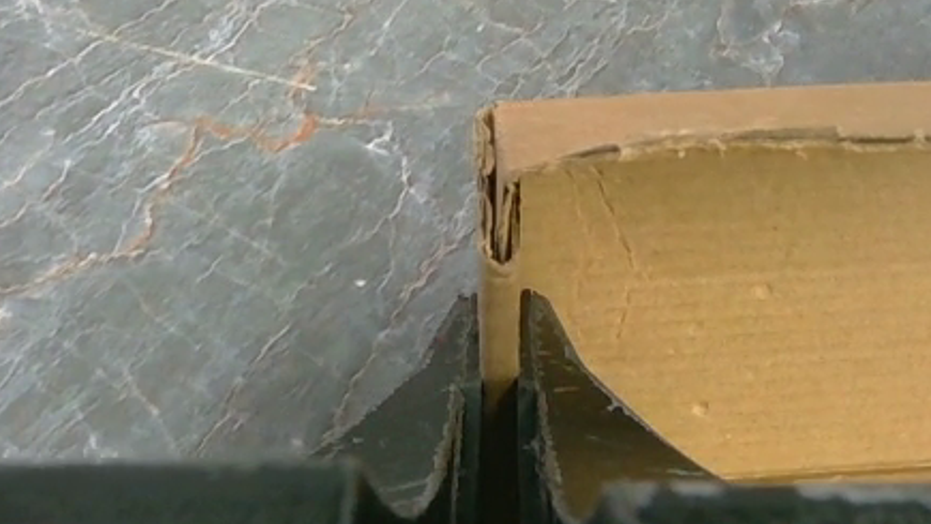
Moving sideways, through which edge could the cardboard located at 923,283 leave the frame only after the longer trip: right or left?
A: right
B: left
B
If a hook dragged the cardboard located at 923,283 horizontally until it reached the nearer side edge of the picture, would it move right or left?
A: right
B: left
A
